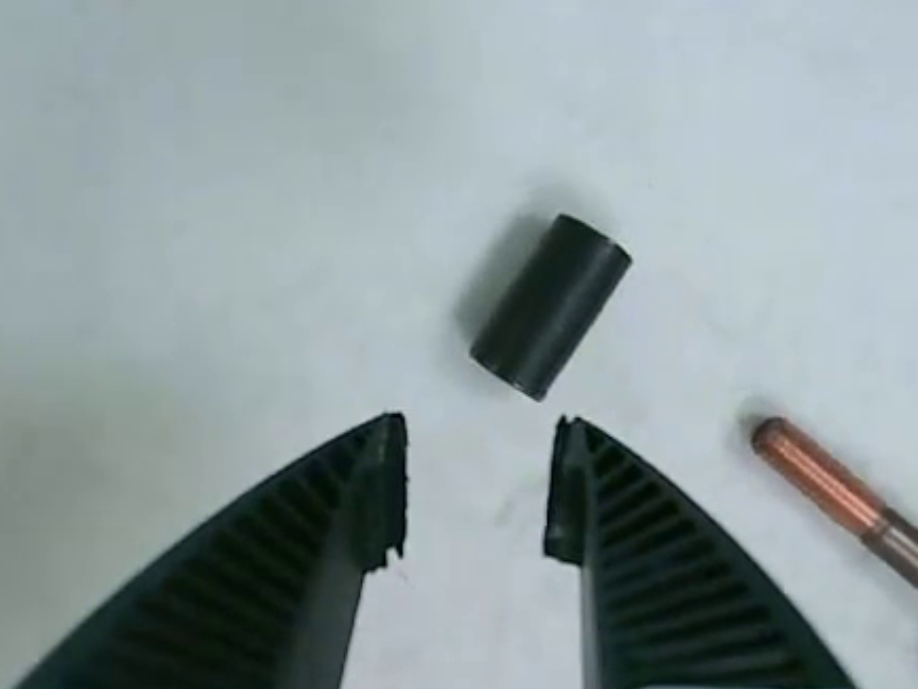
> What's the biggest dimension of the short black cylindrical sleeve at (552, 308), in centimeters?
3.4 centimeters
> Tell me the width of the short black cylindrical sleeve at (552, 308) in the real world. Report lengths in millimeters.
18 millimeters
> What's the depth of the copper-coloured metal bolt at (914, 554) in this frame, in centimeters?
19.0 centimeters
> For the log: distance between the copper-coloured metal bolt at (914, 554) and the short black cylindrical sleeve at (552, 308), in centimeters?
8.7 centimeters
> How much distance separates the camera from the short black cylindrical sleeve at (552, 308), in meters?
0.187 meters
